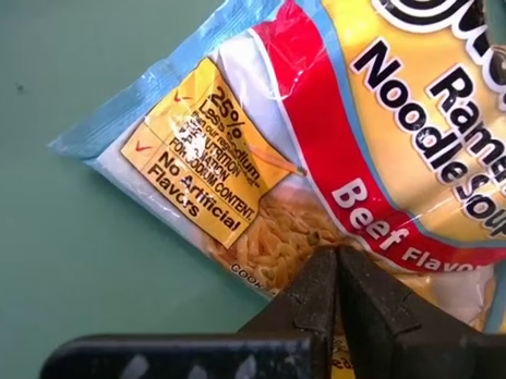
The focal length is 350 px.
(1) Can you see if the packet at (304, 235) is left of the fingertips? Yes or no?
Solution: yes
